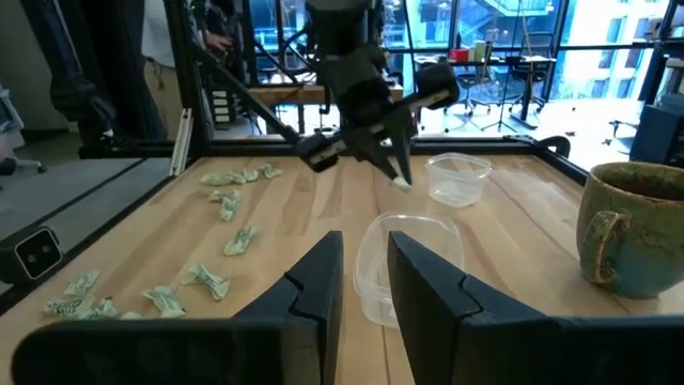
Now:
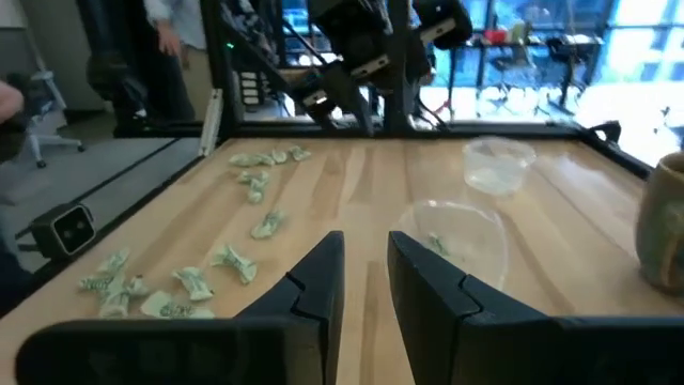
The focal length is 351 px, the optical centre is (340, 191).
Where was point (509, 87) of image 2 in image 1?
[474, 102]
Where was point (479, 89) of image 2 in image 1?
[446, 105]
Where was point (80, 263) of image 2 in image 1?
[45, 288]
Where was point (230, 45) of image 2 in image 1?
[199, 64]
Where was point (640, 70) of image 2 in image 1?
[591, 86]
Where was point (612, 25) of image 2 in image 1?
[565, 46]
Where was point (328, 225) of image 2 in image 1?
[298, 240]
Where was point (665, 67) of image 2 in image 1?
[612, 84]
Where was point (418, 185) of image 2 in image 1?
[385, 200]
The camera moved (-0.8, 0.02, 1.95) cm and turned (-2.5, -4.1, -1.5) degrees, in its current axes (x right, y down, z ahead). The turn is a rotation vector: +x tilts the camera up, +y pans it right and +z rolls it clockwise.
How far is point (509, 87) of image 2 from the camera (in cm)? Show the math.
In image 1: (474, 102)
Lens distortion: small
Corrected for the turn = (474, 102) rotated by (2.5, 4.1, 1.5) degrees = (508, 86)
Shift in x = 508 - 509 = -1 px, too small to triangulate
Estimated depth ≈ 368.6 cm
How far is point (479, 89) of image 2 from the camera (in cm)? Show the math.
In image 1: (446, 105)
Lens distortion: small
Corrected for the turn = (446, 105) rotated by (2.5, 4.1, 1.5) degrees = (478, 89)
Shift in x = 478 - 479 = -1 px, too small to triangulate
Estimated depth ≈ 373.0 cm
